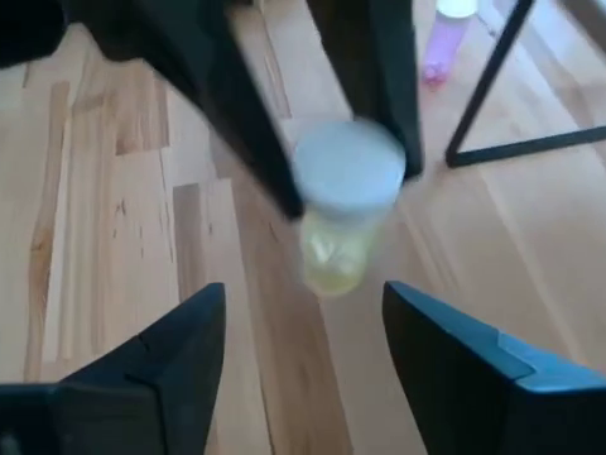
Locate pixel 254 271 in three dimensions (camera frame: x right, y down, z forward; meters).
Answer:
(-0.032, 0.028, 0.268)

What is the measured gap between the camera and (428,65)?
13.43 inches

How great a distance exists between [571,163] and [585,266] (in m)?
0.08

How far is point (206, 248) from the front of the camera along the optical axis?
275 mm

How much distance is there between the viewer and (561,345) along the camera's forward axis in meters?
0.25

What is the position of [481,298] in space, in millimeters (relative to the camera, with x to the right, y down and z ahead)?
(109, 44, 259)

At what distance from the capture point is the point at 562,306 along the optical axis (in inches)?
10.11

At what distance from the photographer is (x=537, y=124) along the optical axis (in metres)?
0.32

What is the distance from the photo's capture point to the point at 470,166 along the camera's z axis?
30.6 cm

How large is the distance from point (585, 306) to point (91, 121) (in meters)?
0.38

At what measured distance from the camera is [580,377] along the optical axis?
0.06 meters

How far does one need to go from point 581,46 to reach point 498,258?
226 mm

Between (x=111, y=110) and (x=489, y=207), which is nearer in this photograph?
(x=489, y=207)

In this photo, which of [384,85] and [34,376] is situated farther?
[34,376]

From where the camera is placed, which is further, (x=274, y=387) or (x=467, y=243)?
(x=467, y=243)

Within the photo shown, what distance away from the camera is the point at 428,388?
84 millimetres

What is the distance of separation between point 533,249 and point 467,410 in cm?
23.7
